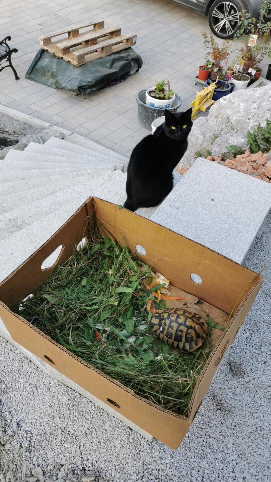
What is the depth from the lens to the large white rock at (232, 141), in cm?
384.0
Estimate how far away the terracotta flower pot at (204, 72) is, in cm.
630.5
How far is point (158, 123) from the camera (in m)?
5.164
